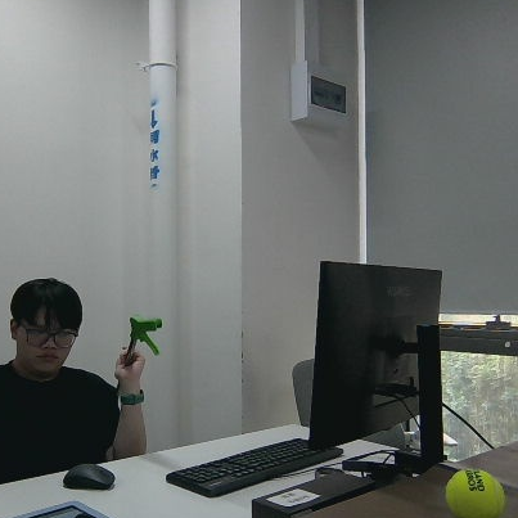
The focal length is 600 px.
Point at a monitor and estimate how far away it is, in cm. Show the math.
Position in the image: (377, 309)
Endpoints: (376, 433), (386, 266)
Span in the image = sqrt((386 - 376)^2 + (433 - 266)^2) = 167 px
True span ≈ 32.1 cm
Depth = focal length * true span / span in the image = 600 * 32.1 / 167 = 115.3 cm
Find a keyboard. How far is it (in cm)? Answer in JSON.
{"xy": [217, 477], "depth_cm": 123.3}
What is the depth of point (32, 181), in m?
2.592
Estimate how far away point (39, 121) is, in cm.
261.3
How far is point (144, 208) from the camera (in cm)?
292.9
